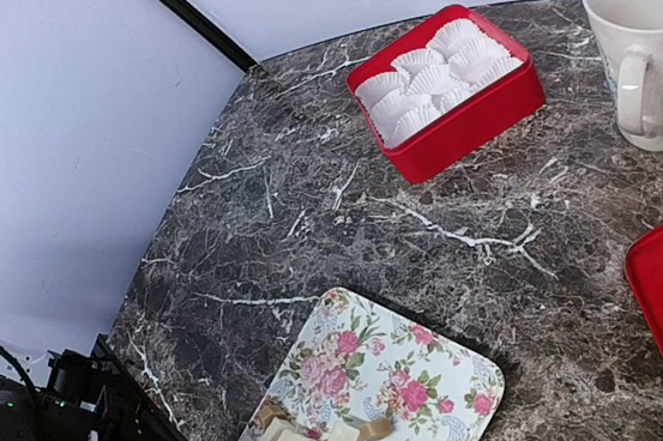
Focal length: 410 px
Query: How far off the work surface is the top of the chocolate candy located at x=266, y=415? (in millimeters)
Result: ~27 millimetres.
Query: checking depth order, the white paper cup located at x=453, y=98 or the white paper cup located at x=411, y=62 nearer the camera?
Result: The white paper cup located at x=453, y=98.
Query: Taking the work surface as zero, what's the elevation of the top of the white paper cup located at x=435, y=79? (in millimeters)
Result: ~28 millimetres.
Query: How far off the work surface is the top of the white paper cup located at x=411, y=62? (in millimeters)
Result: ~33 millimetres.
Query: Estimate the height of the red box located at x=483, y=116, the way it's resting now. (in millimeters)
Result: ~52 millimetres.
